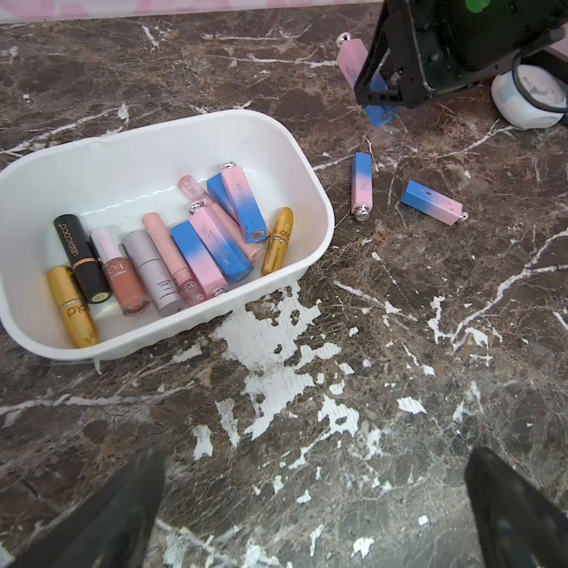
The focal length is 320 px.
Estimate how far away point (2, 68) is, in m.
0.35
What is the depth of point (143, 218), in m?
0.30
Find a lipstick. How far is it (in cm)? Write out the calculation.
Position in the image: (419, 196)
Edge pixels: (404, 190), (466, 219)
Span in pixels = sqrt((466 - 404)**2 + (219 - 190)**2) = 68 px
Real span ~ 8.0 cm
Depth = focal length * real span / span in pixels = 320 * 8.0 / 68 = 37.6 cm
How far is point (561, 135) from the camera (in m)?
0.50
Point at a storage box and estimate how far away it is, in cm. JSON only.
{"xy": [110, 178], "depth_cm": 28.9}
